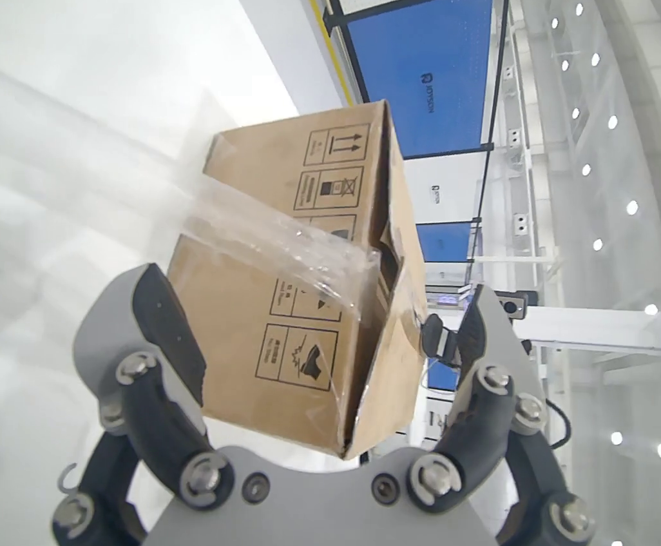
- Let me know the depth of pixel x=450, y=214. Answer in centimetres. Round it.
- Approx. 430 cm.
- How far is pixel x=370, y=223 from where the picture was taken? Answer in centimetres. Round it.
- Approx. 20 cm.
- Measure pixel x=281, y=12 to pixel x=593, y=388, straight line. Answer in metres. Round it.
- Approx. 9.06 m.
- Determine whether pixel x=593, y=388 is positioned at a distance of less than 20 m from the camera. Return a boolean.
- True
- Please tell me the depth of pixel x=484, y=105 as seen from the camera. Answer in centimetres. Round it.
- Approx. 260 cm.
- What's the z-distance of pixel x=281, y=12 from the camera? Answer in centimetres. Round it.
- Approx. 155 cm.
